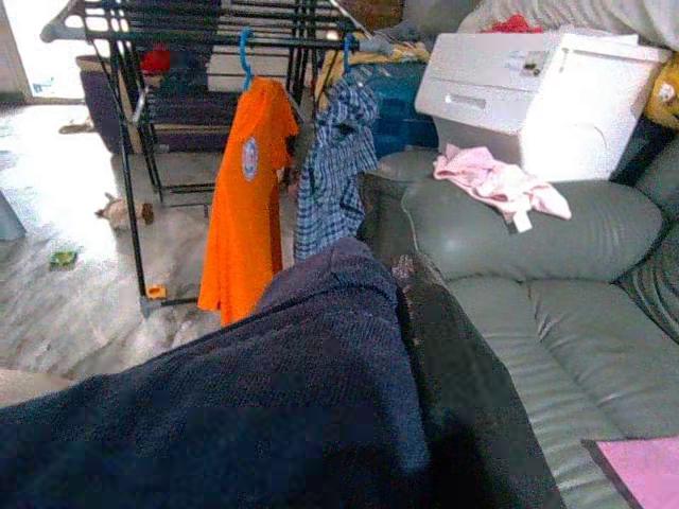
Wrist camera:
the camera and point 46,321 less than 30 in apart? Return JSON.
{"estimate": false}
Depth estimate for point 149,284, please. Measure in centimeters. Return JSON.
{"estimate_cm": 135.6}
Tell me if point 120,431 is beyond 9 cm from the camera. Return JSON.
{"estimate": false}
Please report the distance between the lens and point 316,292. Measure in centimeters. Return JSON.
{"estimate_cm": 7.7}
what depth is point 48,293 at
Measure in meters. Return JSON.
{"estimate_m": 1.285}
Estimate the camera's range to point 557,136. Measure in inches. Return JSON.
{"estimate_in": 35.1}
